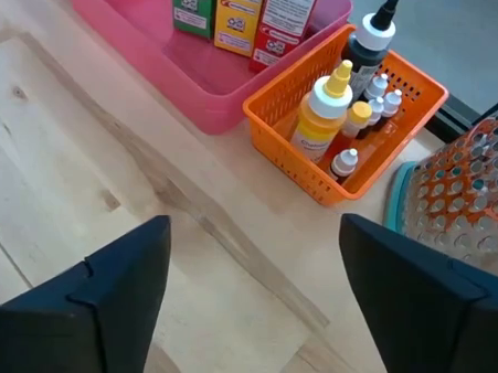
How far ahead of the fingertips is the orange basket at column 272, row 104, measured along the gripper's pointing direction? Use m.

Approx. 0.216 meters.

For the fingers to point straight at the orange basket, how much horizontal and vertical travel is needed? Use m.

Right: 0.025 meters, up: 0.003 meters.

